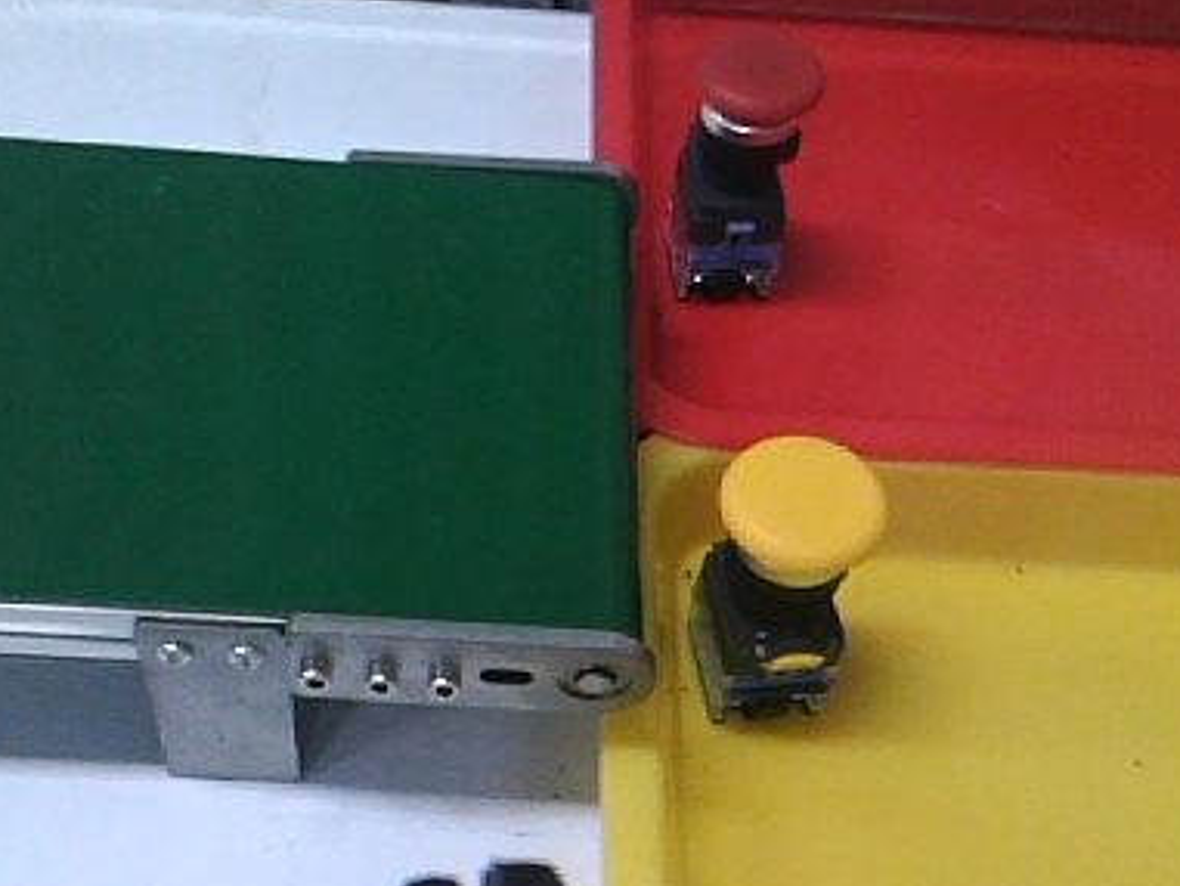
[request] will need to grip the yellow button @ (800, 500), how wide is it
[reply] Roughly 3.6 cm.
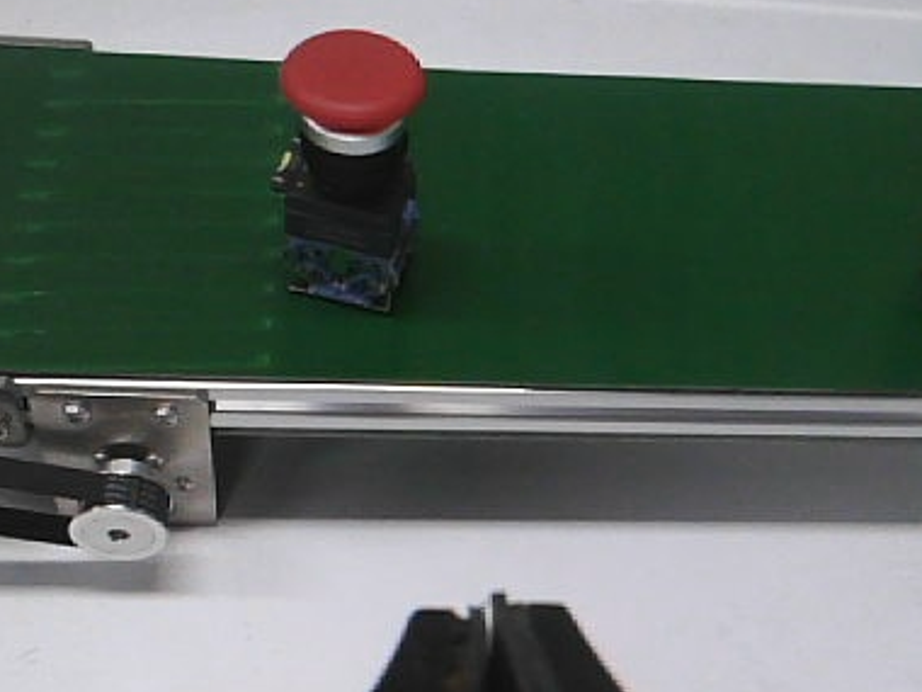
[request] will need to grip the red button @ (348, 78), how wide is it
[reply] Roughly 3.7 cm.
